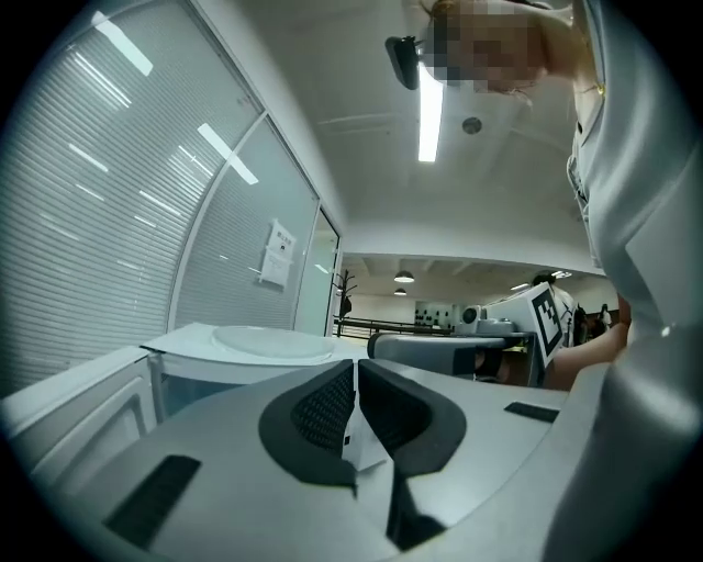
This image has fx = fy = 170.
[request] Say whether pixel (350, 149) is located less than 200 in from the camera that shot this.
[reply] yes
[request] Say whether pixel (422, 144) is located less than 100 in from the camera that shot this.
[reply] yes
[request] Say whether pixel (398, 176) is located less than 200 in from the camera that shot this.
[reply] yes
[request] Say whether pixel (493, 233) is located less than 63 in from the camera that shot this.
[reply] no
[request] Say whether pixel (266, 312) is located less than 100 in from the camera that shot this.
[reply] yes
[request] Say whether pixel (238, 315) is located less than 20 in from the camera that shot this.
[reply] no
